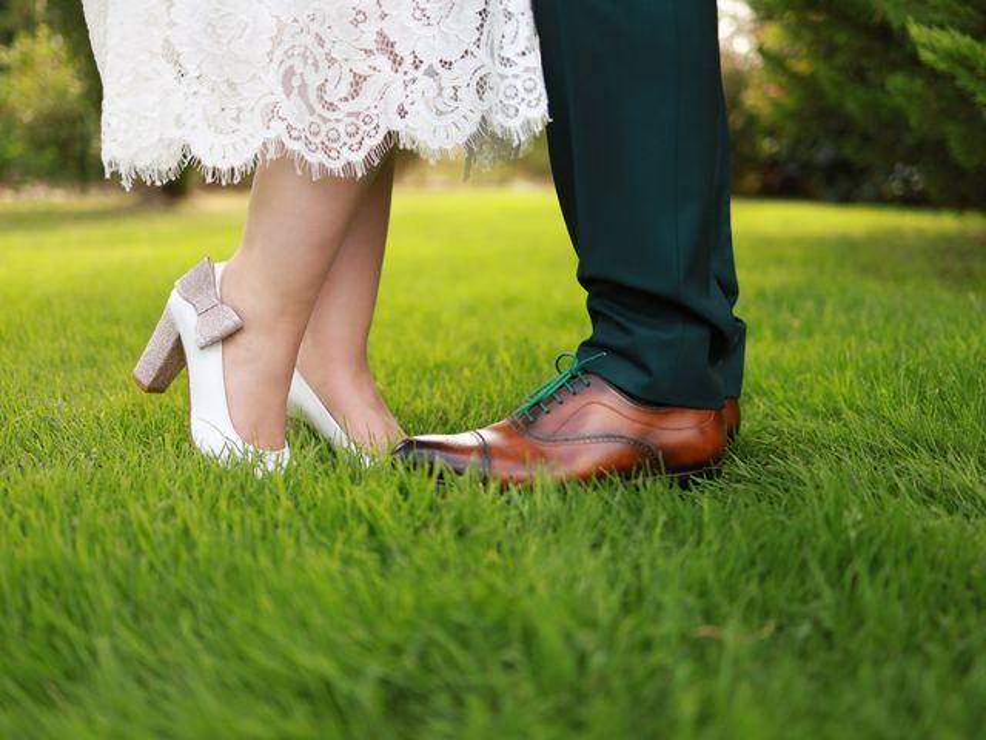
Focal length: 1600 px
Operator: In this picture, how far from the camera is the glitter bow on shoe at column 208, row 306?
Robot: 140.0 centimeters
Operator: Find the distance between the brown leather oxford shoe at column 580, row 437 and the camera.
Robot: 134.0 centimeters
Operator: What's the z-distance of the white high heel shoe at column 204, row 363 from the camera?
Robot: 139.8 centimeters
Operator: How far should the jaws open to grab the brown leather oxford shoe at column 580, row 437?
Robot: 9.8 centimeters
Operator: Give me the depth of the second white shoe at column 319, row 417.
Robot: 150.2 centimeters
